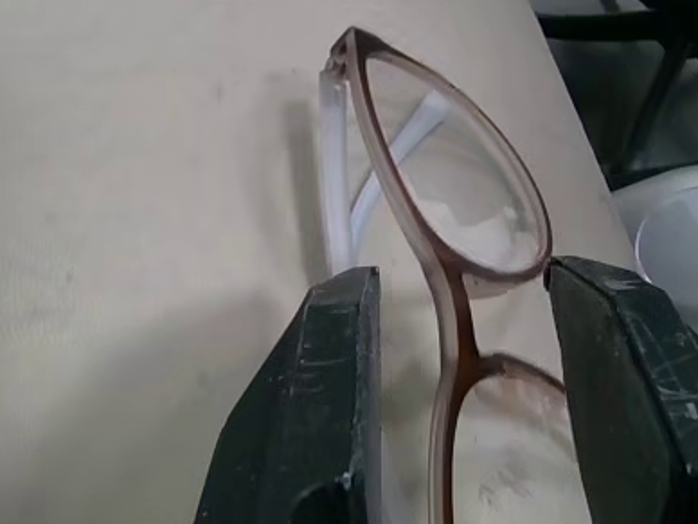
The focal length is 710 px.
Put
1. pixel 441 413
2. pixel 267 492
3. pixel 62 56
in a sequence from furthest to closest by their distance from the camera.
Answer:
pixel 62 56
pixel 441 413
pixel 267 492

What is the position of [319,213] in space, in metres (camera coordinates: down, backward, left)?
(-0.011, -0.156, 0.006)

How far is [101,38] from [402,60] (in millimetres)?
72

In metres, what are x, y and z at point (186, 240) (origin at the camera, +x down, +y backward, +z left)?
(-0.005, -0.148, 0.033)

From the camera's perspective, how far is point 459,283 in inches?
4.69

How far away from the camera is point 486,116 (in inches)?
6.76

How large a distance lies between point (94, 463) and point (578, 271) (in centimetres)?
8.7

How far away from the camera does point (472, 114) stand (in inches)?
6.21

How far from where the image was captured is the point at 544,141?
171 millimetres

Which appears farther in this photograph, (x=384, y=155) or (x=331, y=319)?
(x=384, y=155)

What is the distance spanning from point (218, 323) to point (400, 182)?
45 mm

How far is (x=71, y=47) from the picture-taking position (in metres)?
0.167

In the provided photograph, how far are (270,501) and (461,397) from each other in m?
0.063

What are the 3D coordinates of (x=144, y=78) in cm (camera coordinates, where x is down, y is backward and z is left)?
(-4.3, -16.6, 4.8)

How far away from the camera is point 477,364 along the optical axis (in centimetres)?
12.0

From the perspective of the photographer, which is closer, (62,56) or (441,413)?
(441,413)

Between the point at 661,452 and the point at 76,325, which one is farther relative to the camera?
the point at 76,325

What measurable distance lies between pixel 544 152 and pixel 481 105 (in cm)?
2.0

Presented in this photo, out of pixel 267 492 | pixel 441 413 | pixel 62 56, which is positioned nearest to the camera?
pixel 267 492

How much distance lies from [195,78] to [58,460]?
0.089 m

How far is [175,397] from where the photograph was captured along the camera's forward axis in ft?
0.437

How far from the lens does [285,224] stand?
0.153 meters

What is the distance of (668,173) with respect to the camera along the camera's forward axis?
1.087 feet
